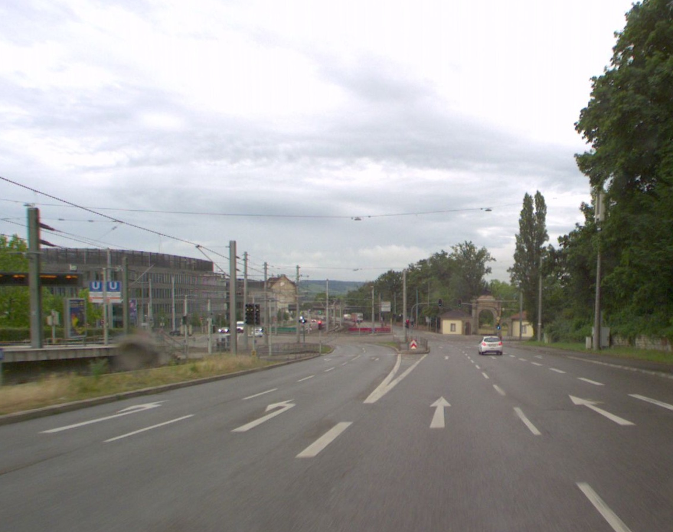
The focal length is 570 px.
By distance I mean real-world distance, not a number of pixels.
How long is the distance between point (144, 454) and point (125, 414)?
4.70 metres

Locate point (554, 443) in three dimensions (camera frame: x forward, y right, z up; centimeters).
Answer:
(706, 292, -233)

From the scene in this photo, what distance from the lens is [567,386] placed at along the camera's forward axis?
48.3 ft

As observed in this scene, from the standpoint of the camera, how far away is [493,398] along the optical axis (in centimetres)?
1258

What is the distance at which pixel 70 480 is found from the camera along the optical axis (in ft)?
22.4

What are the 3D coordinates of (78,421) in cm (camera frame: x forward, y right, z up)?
(1156, -462, -292)

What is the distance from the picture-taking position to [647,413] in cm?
935

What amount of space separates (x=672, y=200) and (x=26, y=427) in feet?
70.2

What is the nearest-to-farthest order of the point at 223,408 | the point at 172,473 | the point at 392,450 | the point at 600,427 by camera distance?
the point at 172,473
the point at 392,450
the point at 600,427
the point at 223,408

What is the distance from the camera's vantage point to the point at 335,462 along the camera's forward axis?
6.72m

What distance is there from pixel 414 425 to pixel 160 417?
514cm

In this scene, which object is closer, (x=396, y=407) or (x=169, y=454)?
(x=169, y=454)

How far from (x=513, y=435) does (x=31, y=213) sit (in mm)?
25272

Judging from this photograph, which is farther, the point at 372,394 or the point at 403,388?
the point at 403,388

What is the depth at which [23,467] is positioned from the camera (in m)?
7.54

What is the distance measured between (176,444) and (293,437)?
1618 mm

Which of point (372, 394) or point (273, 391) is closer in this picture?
point (372, 394)

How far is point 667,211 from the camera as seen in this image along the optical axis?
850 inches

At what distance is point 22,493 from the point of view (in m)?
6.20

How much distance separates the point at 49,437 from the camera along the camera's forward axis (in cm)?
971

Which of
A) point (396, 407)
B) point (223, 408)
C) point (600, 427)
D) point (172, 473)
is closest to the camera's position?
point (172, 473)

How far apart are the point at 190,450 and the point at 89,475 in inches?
51.5

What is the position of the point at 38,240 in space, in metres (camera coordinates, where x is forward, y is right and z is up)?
(27.96, -12.32, 0.85)
